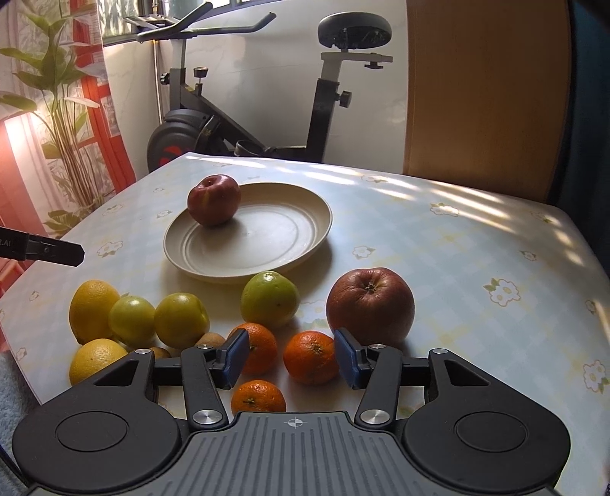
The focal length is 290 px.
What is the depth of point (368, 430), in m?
0.055
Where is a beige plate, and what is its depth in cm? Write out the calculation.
Pixel: (280, 223)
Opposite edges: (164, 251), (331, 211)
Apparent size = √((331 - 164)² + (251 - 211)²) = 172 px
Real size ≈ 19.4 cm
Depth = focal length · real size / apparent size = 290 · 19.4 / 172 = 32.7 cm
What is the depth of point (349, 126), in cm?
103.5
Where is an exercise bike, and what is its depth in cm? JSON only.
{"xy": [193, 124], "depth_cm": 93.2}
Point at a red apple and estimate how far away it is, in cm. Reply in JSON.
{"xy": [212, 202], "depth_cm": 32.5}
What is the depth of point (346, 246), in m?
0.315
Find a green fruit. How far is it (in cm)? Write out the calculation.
Pixel: (270, 298)
Opposite edges: (242, 292), (298, 306)
Apparent size = √((298 - 242)² + (306 - 292)²) = 58 px
Real size ≈ 4.5 cm
Depth = focal length · real size / apparent size = 290 · 4.5 / 58 = 22.5 cm
